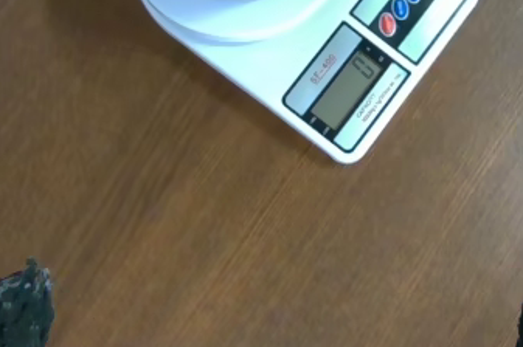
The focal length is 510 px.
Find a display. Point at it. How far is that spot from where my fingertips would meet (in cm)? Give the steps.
Where the fingertips would meet: at (288, 304), depth ≈ 9.5 cm
Display: at (353, 81), depth ≈ 32.2 cm
Ahead = object depth - fingertip depth = 32.2 - 9.5 = 22.7 cm
Right of the fingertips ≈ 3.9 cm
Down from the fingertips ≈ -6.3 cm
Distance = √(ahead² + right² + down²) = √(22.7² + 3.9² + (-6.3)²) = 23.9 cm
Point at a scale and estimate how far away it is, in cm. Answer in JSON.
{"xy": [326, 47], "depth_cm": 32.4}
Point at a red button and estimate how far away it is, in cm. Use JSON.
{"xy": [388, 24], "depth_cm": 32.9}
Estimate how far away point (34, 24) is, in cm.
35.7
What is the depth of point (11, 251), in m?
0.325
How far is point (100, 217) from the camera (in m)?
0.328
